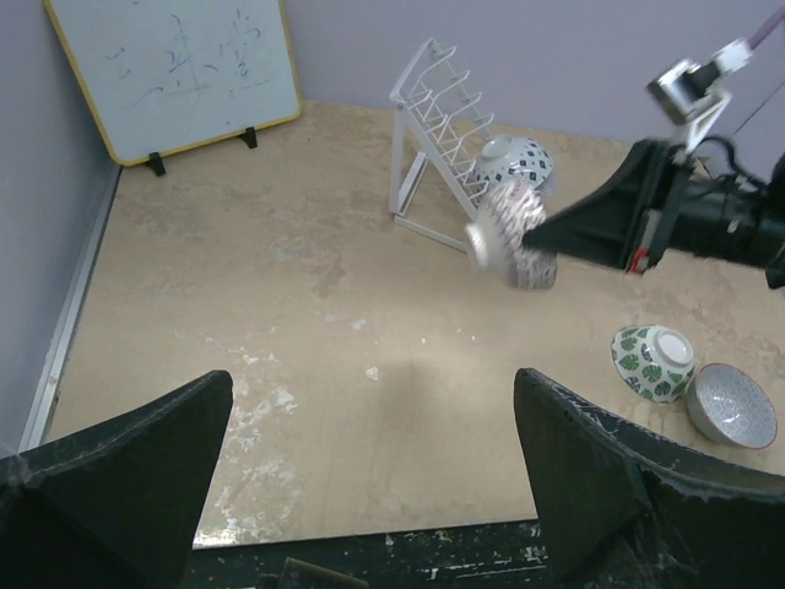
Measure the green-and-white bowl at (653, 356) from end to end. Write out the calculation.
Actual size ≈ 10.5 cm
Endpoints: (653, 325), (653, 400)
Size in the image = 400 - 325 = 75 px
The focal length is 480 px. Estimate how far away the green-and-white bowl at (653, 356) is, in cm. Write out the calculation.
Depth = focal length · actual size / size in the image = 480 · 10.5 / 75 = 67.2 cm
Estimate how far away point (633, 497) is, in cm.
7.5
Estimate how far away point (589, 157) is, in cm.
94.4
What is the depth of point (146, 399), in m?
0.513
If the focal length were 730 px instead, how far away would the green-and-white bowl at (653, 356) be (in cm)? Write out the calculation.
Depth = focal length · actual size / size in the image = 730 · 10.5 / 75 = 102.2 cm
